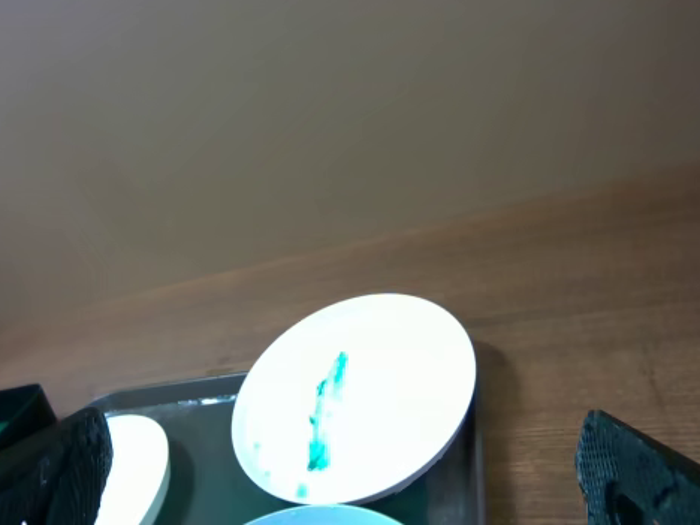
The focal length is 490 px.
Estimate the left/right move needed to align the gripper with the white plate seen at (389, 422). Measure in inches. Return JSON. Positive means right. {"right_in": 1.2}
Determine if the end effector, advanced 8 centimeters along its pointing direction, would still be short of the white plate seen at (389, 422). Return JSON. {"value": true}
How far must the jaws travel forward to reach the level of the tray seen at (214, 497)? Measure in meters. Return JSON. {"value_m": 0.164}
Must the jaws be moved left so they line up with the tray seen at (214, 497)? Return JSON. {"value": true}
